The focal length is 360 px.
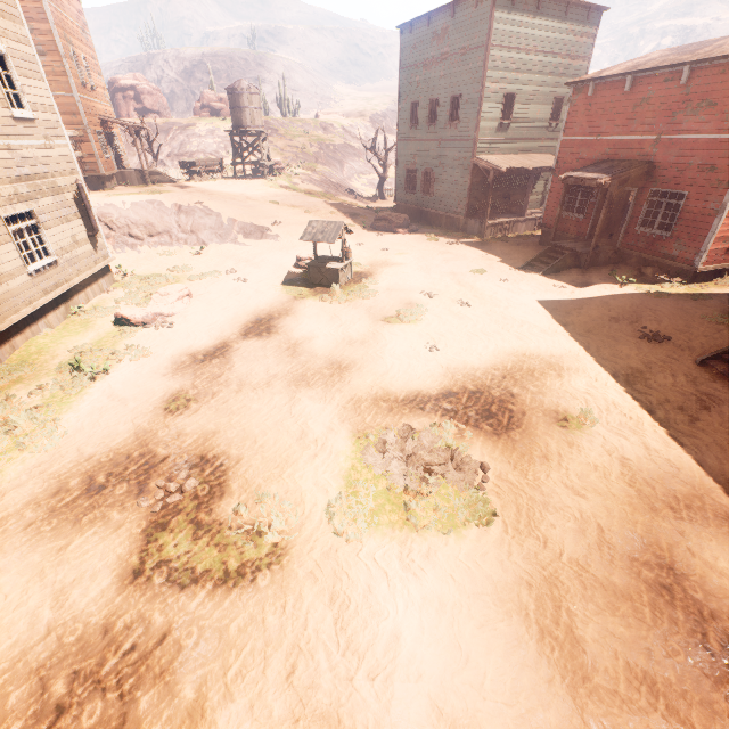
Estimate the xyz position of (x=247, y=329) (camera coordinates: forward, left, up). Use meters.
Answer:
(11.37, 3.64, 1.08)

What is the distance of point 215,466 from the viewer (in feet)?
21.6

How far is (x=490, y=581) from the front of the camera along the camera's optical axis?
4820mm

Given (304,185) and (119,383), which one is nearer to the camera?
(119,383)

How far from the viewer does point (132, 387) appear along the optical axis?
8711mm

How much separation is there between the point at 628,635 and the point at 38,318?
15.1m

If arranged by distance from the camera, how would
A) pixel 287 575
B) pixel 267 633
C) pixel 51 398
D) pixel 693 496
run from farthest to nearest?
pixel 51 398 > pixel 693 496 > pixel 287 575 > pixel 267 633

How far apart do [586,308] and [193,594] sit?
43.6 feet

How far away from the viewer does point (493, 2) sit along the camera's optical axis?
17219 millimetres

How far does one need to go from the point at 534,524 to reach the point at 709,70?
16045mm

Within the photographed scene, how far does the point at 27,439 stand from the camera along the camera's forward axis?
23.3 ft

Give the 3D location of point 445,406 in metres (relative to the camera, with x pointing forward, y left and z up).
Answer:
(7.87, -1.76, -0.90)

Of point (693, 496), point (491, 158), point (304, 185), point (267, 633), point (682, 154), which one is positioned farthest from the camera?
point (304, 185)

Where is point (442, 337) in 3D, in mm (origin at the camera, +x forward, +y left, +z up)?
(10617, -2273, 780)

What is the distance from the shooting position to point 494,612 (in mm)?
4496

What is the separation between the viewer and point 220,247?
19672 millimetres

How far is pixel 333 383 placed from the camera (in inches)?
344

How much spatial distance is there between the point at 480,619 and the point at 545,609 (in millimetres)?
836

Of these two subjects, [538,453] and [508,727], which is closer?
[508,727]

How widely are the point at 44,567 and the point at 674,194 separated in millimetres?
20173

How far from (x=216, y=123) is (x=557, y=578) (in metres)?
52.3

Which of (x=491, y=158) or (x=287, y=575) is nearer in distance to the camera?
(x=287, y=575)

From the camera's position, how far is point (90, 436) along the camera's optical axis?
7.27 m
